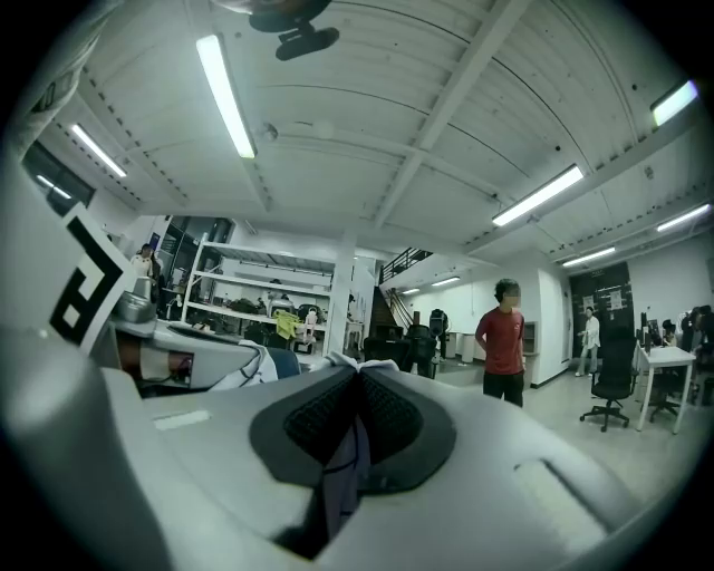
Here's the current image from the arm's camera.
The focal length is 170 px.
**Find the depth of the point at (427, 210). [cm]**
About 228.2 centimeters from the camera.

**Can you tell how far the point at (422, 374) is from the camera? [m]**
Close to 2.029 meters.

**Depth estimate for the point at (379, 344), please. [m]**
Roughly 1.638 meters.

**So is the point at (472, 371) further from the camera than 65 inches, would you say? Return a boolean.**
True

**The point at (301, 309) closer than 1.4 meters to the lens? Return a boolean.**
False

